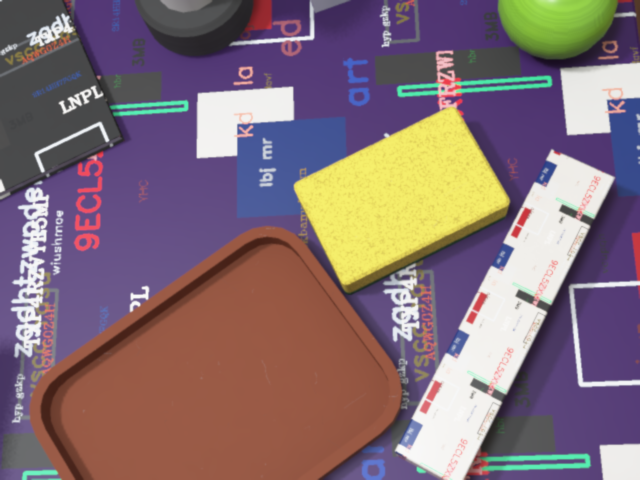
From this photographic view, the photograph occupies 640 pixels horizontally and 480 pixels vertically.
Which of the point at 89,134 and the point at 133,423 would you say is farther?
the point at 89,134

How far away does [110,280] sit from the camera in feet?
2.01

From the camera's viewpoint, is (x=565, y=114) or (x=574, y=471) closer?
(x=574, y=471)

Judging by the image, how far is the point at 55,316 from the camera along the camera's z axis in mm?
610

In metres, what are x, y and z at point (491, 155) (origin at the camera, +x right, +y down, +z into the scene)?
(0.110, -0.054, 0.608)

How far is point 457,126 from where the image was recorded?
58.3 cm

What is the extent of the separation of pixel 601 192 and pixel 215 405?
26.3 centimetres

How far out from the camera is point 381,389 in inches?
22.50

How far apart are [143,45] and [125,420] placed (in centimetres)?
25.7

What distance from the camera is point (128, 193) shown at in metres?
0.63

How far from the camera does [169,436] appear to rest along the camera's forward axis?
1.894ft

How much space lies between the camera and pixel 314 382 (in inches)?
22.72

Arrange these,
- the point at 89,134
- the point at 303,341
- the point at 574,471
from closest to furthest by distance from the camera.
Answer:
the point at 574,471 < the point at 303,341 < the point at 89,134

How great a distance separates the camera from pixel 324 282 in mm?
577

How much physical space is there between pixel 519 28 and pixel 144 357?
1.012ft

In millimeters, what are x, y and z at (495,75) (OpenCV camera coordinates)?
(115, -108, 623)

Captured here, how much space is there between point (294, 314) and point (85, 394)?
0.456 ft
